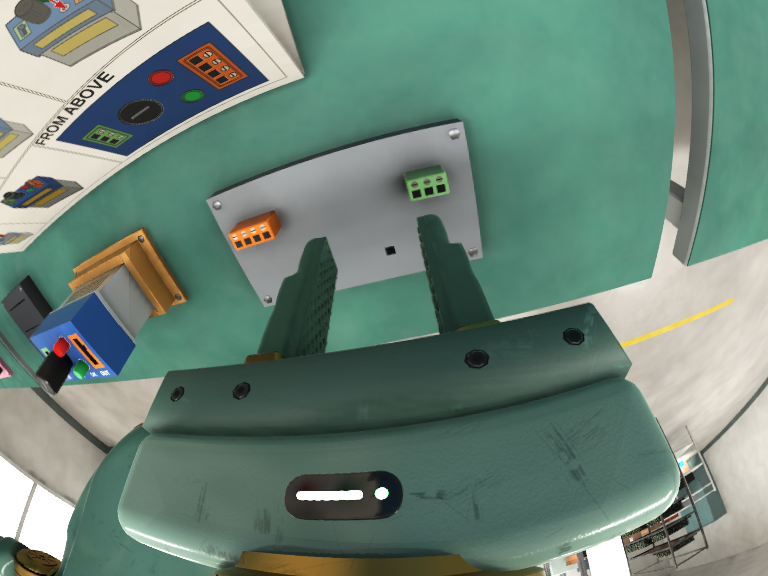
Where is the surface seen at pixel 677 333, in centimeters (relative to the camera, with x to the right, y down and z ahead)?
(208.3, 32.3, 162.4)

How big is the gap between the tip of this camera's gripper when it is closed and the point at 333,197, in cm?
7.7

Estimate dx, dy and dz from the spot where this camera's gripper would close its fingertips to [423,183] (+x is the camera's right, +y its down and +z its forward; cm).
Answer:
(2.8, -4.2, 3.4)

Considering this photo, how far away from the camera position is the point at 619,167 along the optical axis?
0.674 feet

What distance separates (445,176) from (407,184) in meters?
0.023

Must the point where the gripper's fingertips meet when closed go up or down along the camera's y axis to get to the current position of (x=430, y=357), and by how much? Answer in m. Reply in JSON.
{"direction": "down", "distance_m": 0.034}

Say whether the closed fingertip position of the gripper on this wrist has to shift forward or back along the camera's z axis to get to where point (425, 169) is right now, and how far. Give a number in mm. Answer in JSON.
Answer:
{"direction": "forward", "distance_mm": 43}

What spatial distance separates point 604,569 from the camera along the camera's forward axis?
3.302 meters

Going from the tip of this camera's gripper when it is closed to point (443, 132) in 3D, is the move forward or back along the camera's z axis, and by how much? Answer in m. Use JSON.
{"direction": "forward", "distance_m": 0.033}

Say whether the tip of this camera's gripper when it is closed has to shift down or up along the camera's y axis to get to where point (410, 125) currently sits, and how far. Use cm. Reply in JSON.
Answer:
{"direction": "up", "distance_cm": 8.7}

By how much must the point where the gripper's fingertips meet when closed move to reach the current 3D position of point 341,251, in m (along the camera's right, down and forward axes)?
(-0.027, -0.006, 0.084)

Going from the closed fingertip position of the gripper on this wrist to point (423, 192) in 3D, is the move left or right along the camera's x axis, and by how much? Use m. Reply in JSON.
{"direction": "right", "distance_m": 0.028}

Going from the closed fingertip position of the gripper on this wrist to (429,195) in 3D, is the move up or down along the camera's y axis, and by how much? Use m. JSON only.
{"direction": "up", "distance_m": 0.036}

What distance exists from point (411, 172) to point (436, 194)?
0.074 ft

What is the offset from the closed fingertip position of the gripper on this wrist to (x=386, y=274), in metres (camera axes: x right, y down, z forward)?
(0.006, 0.010, 0.097)

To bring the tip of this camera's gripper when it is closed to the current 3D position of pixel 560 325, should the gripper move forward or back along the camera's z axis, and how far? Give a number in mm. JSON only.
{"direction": "back", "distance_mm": 91}

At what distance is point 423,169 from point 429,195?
0.064ft

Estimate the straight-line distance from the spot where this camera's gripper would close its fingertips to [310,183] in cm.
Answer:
8.4

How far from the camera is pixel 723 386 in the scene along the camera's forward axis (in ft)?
7.798

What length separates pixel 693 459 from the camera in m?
4.486
